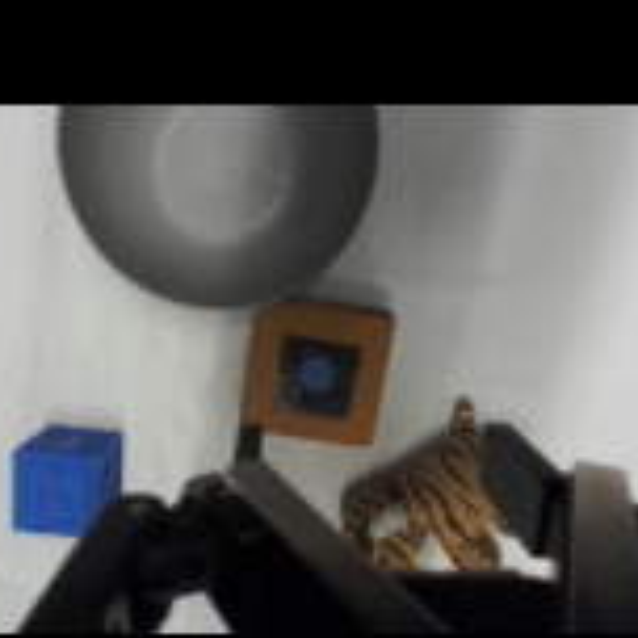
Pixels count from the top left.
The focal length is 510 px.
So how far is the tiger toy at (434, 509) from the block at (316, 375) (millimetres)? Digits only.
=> 115
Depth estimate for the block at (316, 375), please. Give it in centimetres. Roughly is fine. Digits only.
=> 33
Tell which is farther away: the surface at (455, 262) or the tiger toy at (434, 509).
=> surface at (455, 262)
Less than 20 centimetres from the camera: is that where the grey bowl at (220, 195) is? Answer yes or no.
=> no
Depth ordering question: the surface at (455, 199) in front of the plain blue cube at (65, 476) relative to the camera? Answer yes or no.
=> no
